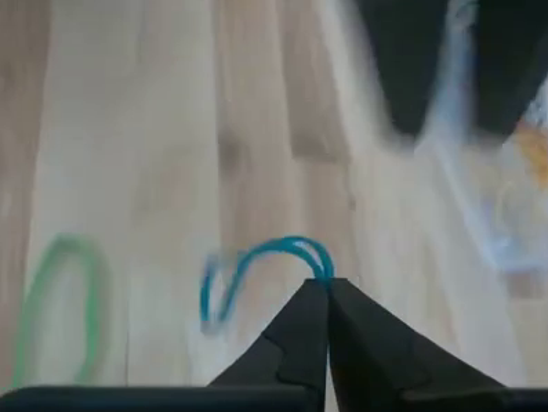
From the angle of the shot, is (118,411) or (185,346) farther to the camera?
(185,346)

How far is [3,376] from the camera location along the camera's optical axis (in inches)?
7.08

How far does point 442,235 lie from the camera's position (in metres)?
0.272

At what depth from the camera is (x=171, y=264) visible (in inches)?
8.53

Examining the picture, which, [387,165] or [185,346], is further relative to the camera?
[387,165]

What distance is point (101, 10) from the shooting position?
257 millimetres

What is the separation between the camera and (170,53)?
10.24 inches

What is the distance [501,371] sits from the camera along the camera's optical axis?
250 mm

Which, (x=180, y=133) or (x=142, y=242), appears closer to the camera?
(x=142, y=242)

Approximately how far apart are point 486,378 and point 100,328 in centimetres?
17.5

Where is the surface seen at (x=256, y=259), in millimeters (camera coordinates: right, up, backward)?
(-9, -27, -230)

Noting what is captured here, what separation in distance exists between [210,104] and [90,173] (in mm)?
76

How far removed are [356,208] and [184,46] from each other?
137 millimetres

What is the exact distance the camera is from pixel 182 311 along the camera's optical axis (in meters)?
0.210

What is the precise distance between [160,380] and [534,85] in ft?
0.587

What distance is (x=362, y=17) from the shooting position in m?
0.104

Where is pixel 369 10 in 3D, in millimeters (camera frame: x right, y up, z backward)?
(21, 44, -101)

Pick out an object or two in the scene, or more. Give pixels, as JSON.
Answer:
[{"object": "teal rubber band", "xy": [278, 245]}]
